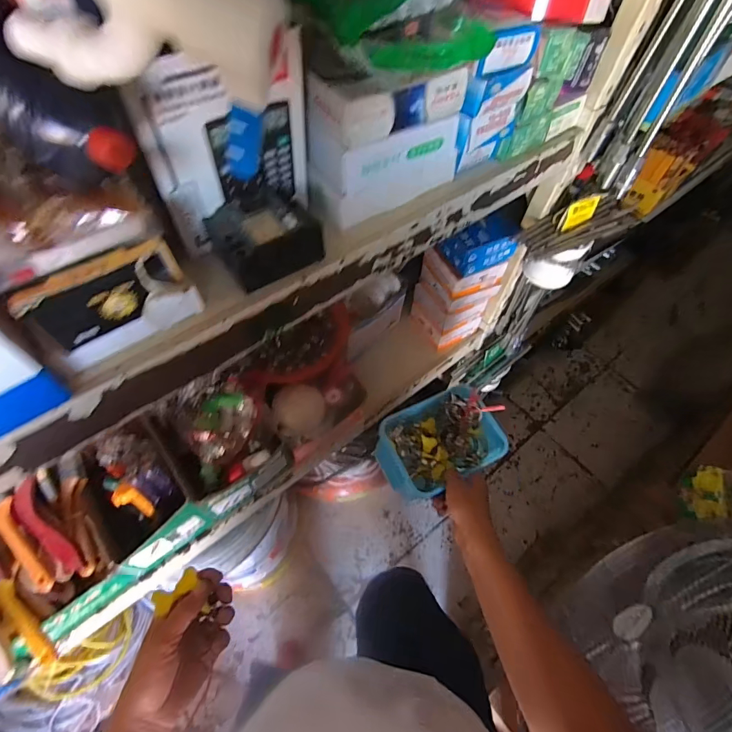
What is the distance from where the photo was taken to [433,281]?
0.73 m

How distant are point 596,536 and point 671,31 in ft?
3.69

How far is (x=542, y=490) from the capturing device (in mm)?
1443

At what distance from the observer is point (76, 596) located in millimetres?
498

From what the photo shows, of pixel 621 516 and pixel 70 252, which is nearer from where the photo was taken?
pixel 70 252

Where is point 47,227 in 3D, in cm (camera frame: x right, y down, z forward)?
(-16.0, -6.9, 20.0)

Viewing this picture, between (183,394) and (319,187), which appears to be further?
(183,394)

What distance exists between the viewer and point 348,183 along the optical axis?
1.113ft

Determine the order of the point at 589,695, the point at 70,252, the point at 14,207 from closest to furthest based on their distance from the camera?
the point at 14,207
the point at 70,252
the point at 589,695

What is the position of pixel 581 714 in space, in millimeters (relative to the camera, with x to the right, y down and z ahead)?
(182, 293, 336)

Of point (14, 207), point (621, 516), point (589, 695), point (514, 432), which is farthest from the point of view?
point (514, 432)

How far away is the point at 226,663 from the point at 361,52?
1.47 meters

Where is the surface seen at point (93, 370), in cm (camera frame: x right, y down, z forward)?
(-19.2, 0.3, 28.1)

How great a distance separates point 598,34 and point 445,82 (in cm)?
22.6

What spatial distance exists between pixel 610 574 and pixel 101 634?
112.9cm

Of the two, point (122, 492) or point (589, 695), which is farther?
point (122, 492)

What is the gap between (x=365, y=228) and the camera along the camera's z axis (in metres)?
0.38

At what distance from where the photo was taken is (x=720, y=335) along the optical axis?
1.72 meters

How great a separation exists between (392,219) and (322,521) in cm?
123.5

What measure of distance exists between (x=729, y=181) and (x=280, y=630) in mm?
2483

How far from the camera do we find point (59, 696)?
86.0 centimetres

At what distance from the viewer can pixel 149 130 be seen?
25.1 centimetres

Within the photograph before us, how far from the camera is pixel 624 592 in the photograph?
790 mm
